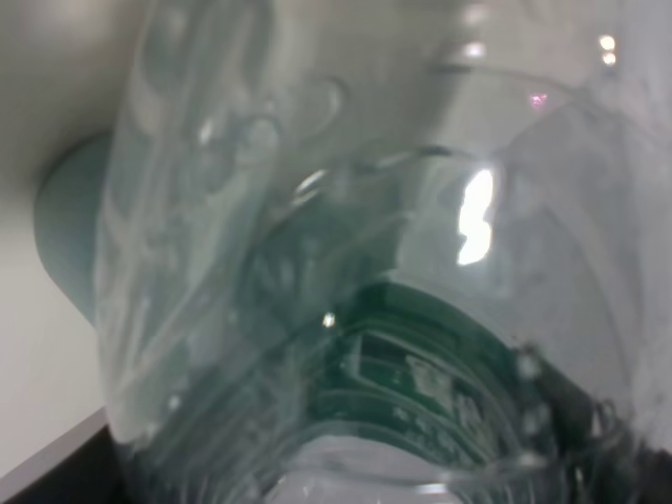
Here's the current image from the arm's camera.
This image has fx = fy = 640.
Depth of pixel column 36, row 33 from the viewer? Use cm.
Looks like 18.9 centimetres.
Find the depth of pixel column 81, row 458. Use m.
Around 0.089 metres.
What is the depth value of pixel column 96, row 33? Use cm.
Its depth is about 20.5 centimetres.
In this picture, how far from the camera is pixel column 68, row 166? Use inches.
Somewhere near 8.9 inches.
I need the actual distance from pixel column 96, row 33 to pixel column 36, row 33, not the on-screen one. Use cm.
Looks like 2.1 centimetres.
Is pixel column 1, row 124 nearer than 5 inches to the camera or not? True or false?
false
